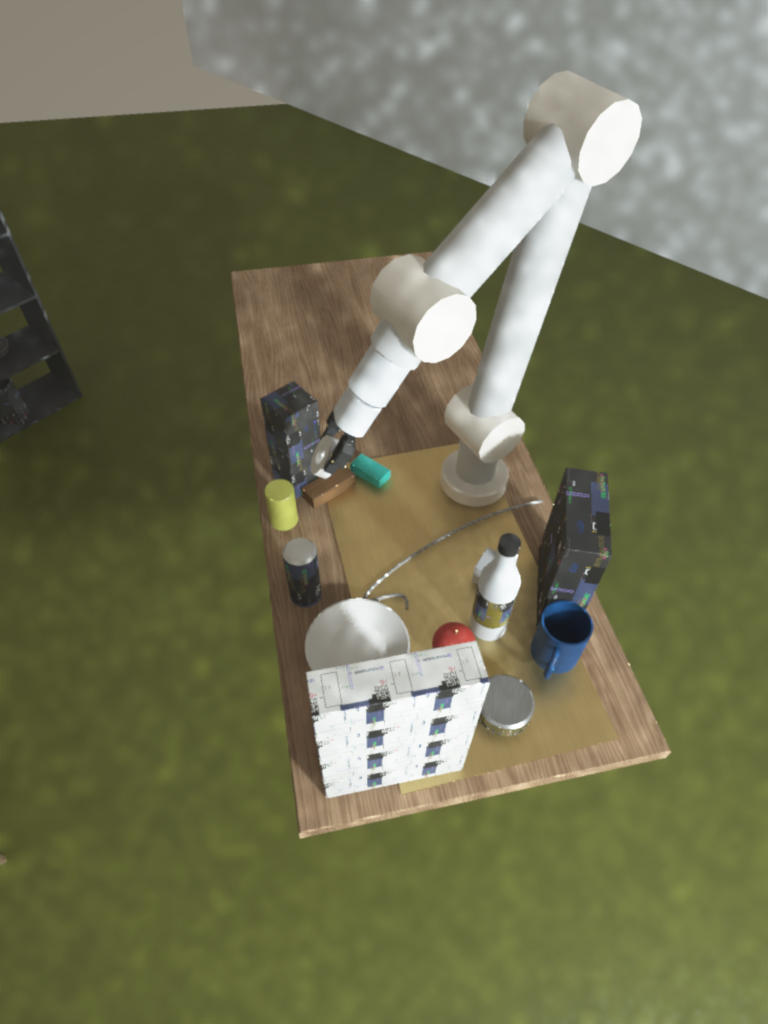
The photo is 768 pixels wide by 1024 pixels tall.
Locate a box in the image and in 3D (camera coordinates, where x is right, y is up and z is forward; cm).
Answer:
[575,540], at (27.0, -4.0, 94.6)

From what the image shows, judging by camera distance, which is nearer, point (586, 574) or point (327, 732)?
point (327, 732)

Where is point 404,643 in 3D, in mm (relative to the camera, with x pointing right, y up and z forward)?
(32, -208, 1059)

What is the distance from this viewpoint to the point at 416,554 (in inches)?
46.77

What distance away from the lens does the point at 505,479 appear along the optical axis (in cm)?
126.1

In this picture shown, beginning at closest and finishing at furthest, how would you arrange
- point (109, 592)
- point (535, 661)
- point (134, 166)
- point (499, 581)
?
point (499, 581) → point (535, 661) → point (109, 592) → point (134, 166)

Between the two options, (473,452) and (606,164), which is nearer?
(606,164)

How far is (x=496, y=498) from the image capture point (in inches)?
49.64

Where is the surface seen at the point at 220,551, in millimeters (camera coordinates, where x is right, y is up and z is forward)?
(-549, -133, 2254)

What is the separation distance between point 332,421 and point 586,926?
137.8 centimetres

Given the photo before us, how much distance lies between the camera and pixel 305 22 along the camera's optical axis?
13.499ft

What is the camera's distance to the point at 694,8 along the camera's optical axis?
275.9cm

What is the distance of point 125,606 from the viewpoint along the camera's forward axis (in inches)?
83.31

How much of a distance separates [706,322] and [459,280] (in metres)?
2.724

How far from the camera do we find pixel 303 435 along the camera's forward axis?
3.832ft

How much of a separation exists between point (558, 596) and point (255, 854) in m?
1.138

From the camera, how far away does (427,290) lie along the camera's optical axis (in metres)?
0.821

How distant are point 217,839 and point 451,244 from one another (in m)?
1.532
